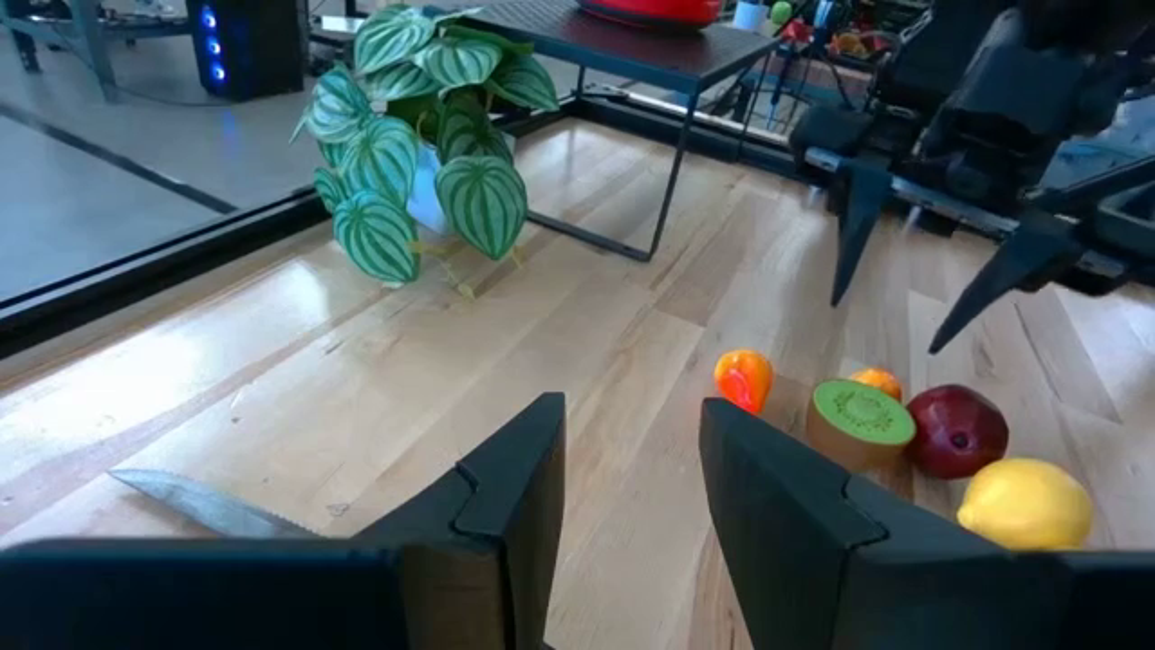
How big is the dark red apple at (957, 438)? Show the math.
Physical span ≈ 4.7 cm
Endpoints: (957, 385), (957, 477)
Span in the image = 477 - 385 = 92 px
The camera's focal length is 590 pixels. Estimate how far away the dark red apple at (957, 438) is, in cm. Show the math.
Distance = focal length · physical span / span in the image = 590 · 4.7 / 92 = 30.1 cm
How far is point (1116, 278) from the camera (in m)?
0.30
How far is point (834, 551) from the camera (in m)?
0.06
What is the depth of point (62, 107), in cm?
264.0
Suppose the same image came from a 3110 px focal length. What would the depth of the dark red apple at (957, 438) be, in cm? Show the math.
Distance = focal length · physical span / span in the image = 3110 · 4.7 / 92 = 158.9 cm
